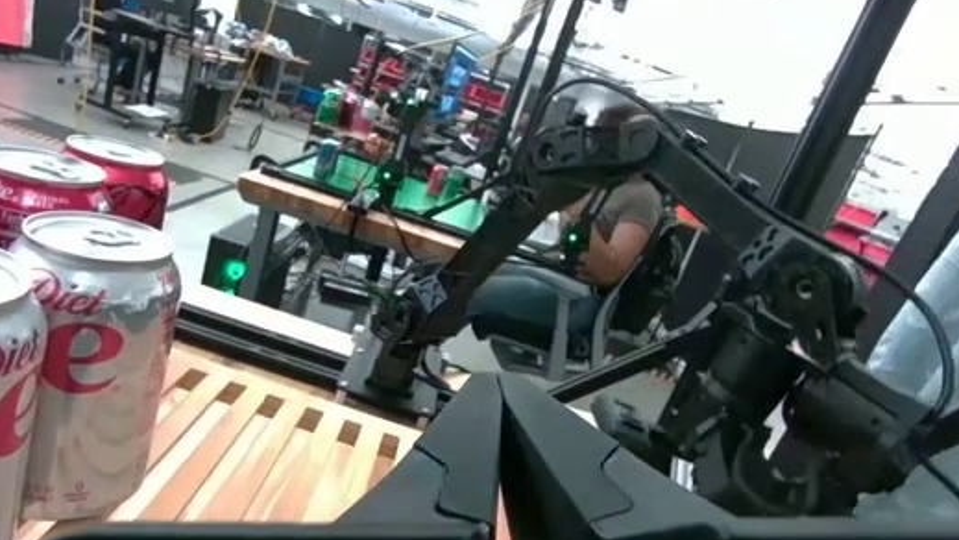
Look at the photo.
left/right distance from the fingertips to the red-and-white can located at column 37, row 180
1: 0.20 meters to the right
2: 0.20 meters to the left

2

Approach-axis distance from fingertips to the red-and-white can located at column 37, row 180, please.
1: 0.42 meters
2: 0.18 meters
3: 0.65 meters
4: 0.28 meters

2

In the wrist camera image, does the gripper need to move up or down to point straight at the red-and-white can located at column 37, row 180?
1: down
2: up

2

